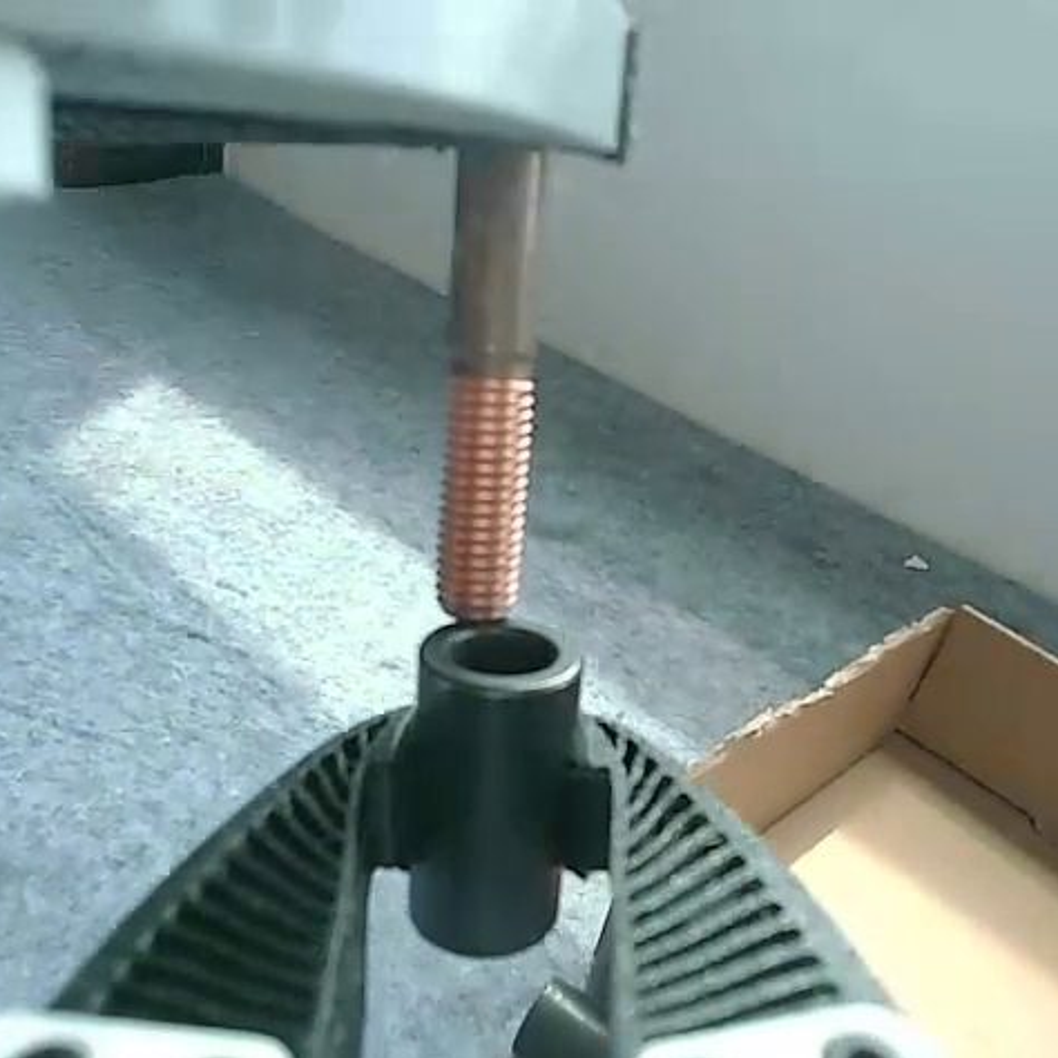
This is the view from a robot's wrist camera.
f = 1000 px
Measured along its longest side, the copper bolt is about 0.054 m.
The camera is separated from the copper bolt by 0.113 m.
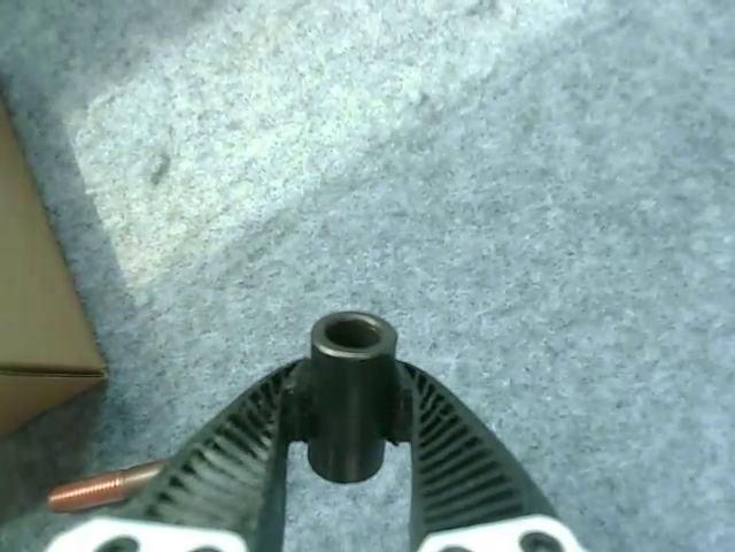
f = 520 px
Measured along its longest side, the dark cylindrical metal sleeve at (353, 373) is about 0.040 m.
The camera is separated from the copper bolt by 0.167 m.
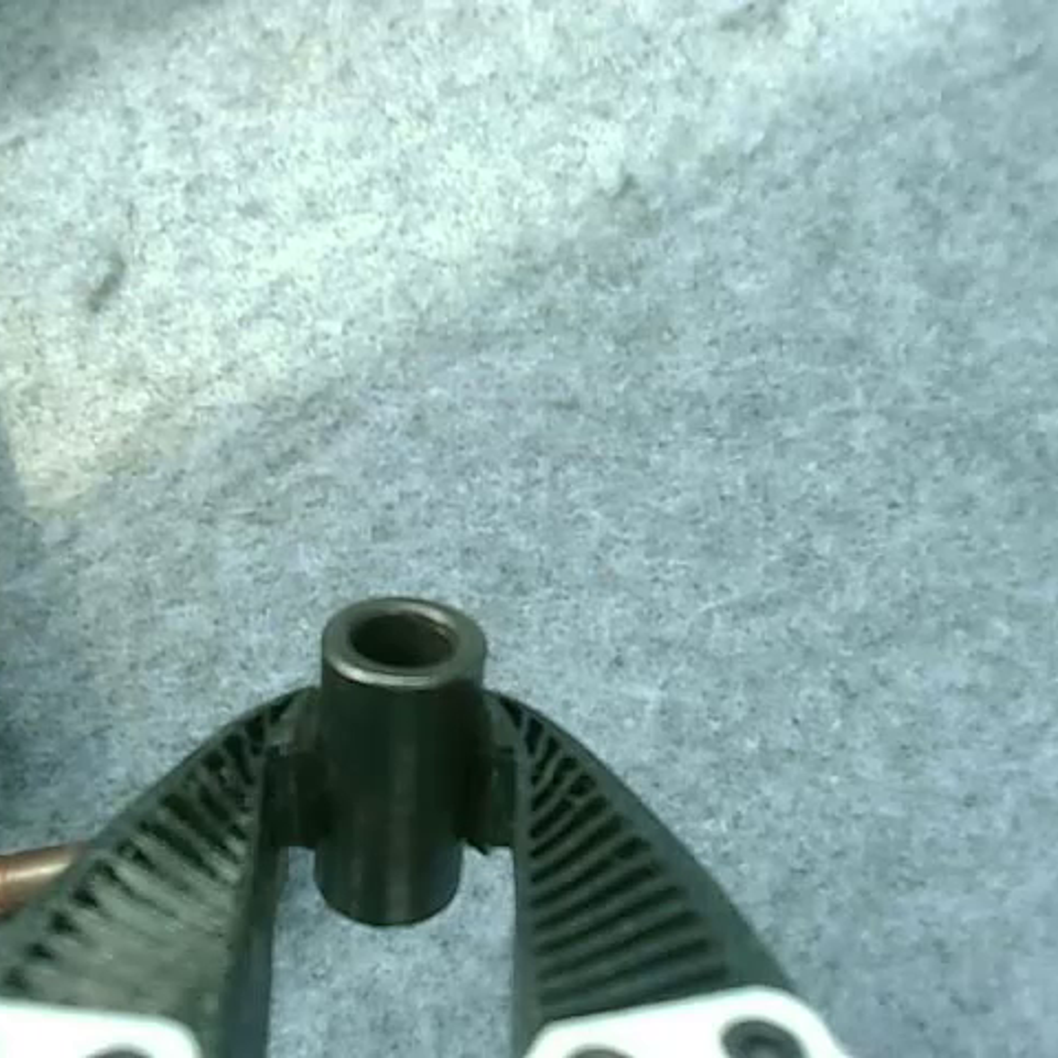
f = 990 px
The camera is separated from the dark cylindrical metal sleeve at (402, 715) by 0.104 m.
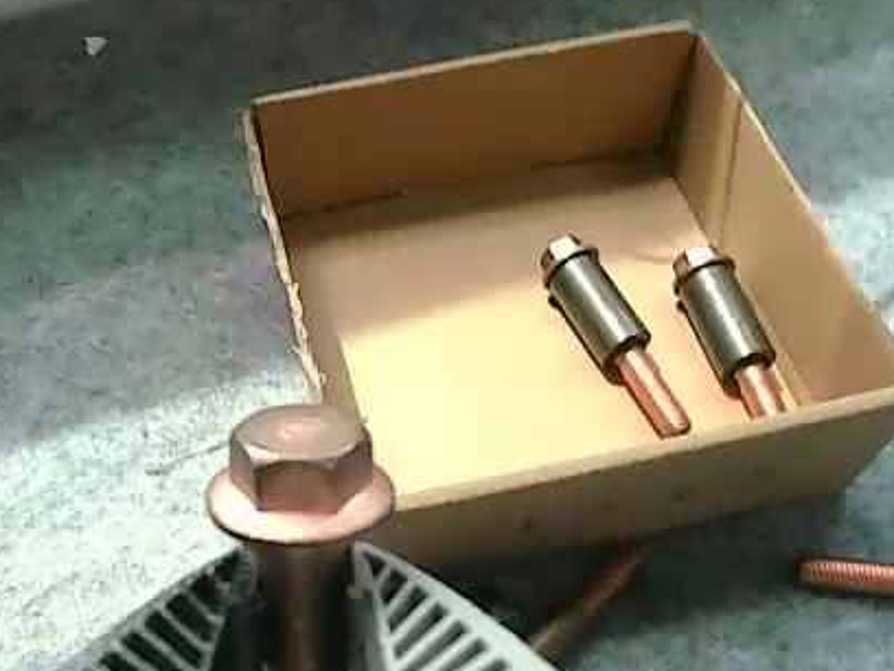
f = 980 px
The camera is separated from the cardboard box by 0.363 m.
